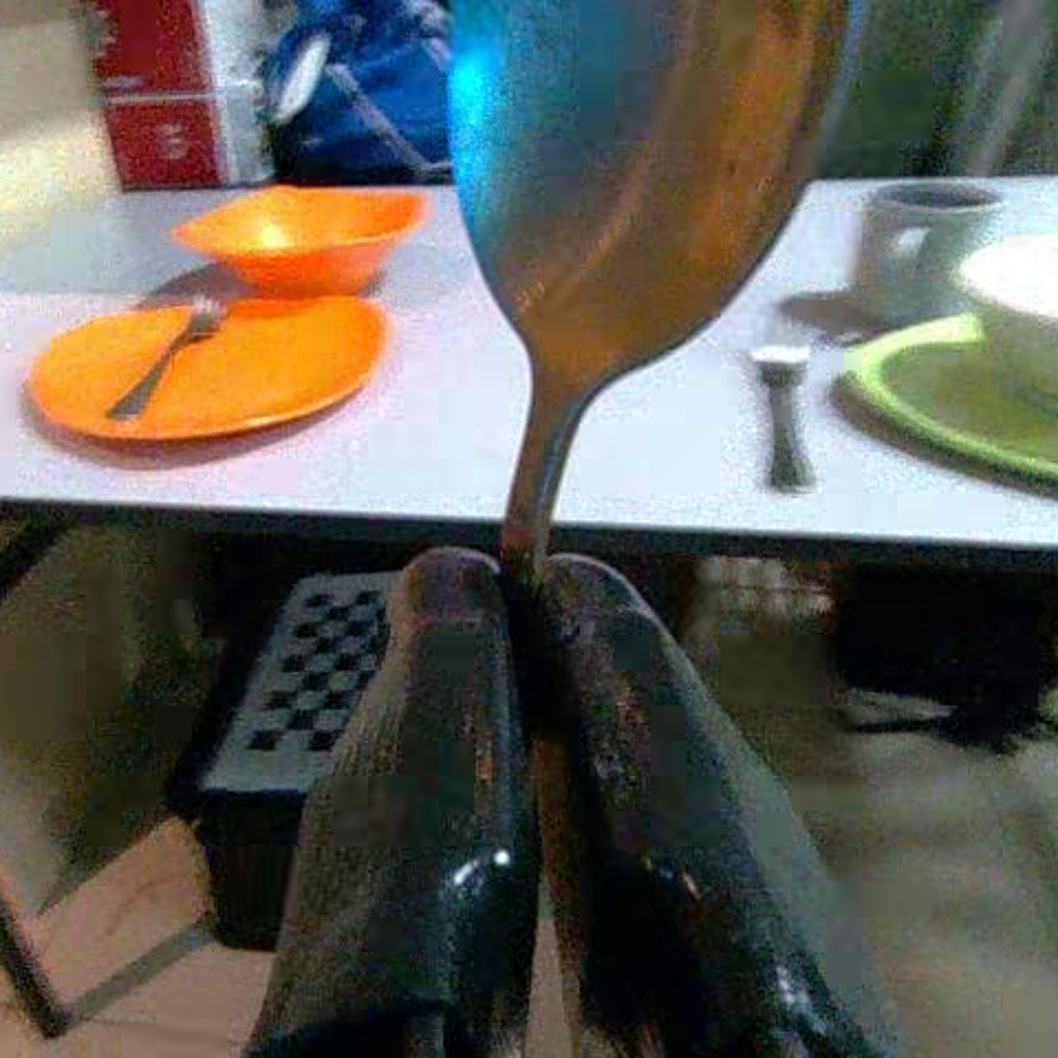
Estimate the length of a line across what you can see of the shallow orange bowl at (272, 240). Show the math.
Actual size ≈ 17.0 cm
Edge pixels: (174, 235), (392, 247)
Apparent size = sqrt((392 - 174)^2 + (247 - 235)^2) = 218 px
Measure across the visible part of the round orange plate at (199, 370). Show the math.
Actual size ≈ 21.7 cm
Edge pixels: (30, 388), (381, 352)
Apparent size = sqrt((381 - 30)^2 + (388 - 352)^2) = 353 px
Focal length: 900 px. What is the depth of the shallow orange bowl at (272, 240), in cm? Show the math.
Depth = focal length * actual size / apparent size = 900 * 17.0 / 218 = 70.2 cm
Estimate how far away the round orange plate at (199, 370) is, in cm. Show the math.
Depth = focal length * actual size / apparent size = 900 * 21.7 / 353 = 55.3 cm
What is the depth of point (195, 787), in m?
0.898
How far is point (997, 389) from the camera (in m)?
0.471
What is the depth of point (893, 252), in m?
0.552
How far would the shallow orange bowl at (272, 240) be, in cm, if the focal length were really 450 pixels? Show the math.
Depth = focal length * actual size / apparent size = 450 * 17.0 / 218 = 35.1 cm
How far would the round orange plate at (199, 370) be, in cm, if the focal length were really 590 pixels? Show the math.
Depth = focal length * actual size / apparent size = 590 * 21.7 / 353 = 36.3 cm
